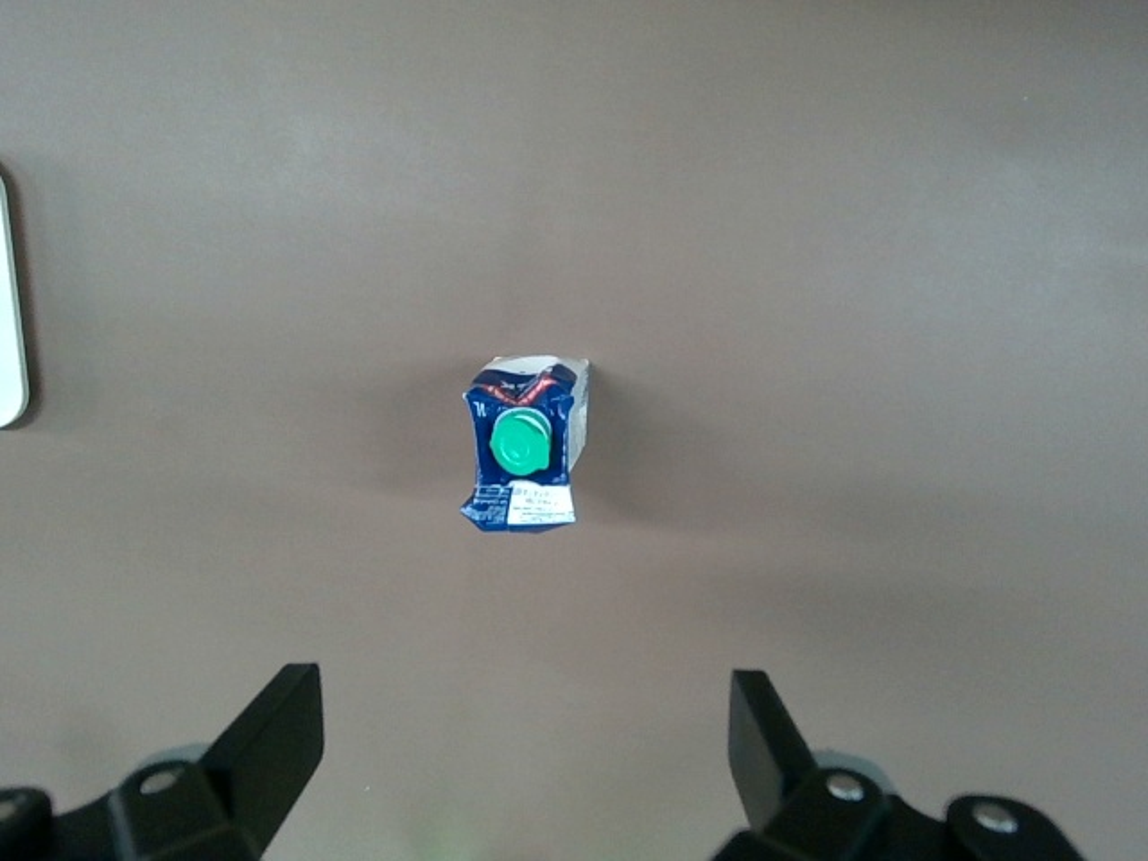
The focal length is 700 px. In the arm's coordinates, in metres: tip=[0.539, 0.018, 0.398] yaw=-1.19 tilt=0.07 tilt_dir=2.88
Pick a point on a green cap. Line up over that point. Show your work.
Green cap: at (521, 440)
Spot straight below the gripper: (570, 478)
Error right in the picture ≈ -0.025 m
Error up in the picture ≈ 0.022 m
Picture right, in the arm's axes = (cos(yaw), sin(yaw)) = (cos(-1.19), sin(-1.19)) = (0.372, -0.928)
Picture up, in the arm's axes = (-sin(yaw), cos(yaw)) = (0.928, 0.372)
Move = error right × picture right + error up × picture up = -0.025 × (0.372, -0.928) + 0.022 × (0.928, 0.372) = (0.011, 0.031) m
New position = tip + move = (0.539, 0.018) + (0.011, 0.031) = (0.550, 0.049) m
Length of the move = √(0.011² + 0.031²) = 0.033 m
Already lined up (within 0.02 m)? 0.033 ≥ 0.02, so no
